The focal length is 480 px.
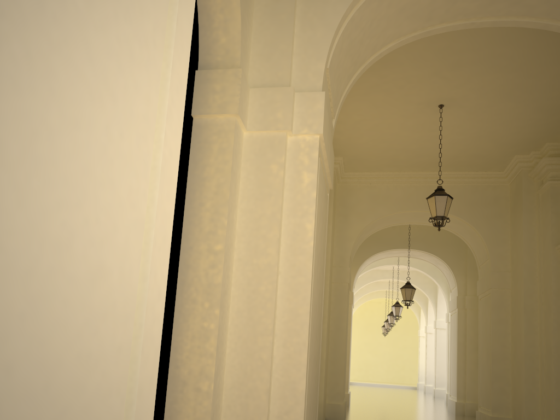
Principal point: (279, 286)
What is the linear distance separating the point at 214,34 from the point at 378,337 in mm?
35709

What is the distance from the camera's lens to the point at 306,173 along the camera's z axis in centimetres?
445

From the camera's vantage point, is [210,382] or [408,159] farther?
[408,159]

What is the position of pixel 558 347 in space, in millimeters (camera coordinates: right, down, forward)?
(5826, 1278, 10014)

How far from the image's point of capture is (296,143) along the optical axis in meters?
4.51

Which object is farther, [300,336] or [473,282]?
[473,282]

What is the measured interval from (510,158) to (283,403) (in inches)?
397

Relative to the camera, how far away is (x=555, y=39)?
24.1 ft

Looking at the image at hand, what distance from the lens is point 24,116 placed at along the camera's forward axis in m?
0.68

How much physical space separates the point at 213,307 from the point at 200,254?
0.48m

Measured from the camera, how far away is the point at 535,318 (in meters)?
10.9

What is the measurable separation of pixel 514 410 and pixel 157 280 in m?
12.2

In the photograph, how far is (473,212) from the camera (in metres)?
12.5

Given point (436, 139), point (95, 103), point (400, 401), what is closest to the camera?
point (95, 103)

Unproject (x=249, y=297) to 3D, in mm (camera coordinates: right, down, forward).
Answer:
(-269, 96, 4252)

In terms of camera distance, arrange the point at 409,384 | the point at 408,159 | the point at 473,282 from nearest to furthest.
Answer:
1. the point at 408,159
2. the point at 473,282
3. the point at 409,384

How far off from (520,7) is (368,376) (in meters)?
34.5

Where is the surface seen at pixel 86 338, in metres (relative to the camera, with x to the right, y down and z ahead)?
(-0.34, 0.09, 0.85)

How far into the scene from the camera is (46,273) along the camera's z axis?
0.74m

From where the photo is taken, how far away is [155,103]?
108 cm

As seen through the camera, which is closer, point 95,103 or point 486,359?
point 95,103

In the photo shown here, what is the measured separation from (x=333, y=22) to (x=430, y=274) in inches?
731

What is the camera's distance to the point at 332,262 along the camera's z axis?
12.8 meters
